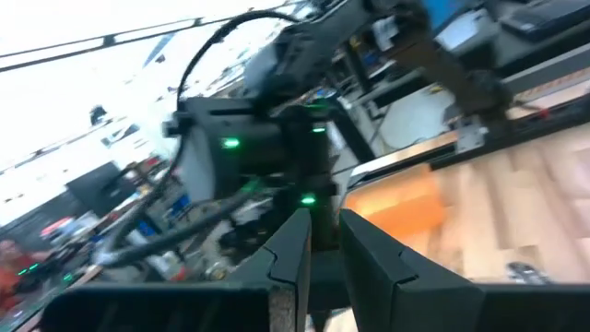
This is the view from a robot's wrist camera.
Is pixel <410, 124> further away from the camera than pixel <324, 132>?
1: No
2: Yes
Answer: 2
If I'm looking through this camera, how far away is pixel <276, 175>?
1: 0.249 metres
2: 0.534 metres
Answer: 1
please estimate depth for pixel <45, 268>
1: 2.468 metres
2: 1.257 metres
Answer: 1
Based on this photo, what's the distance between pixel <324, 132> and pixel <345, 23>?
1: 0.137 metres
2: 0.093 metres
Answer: 1
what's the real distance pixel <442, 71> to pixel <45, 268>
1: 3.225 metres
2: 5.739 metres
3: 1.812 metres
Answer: 1
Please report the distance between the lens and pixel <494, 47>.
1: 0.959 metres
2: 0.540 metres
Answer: 1
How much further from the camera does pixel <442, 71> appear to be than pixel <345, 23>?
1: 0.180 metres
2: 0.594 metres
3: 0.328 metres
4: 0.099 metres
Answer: 1
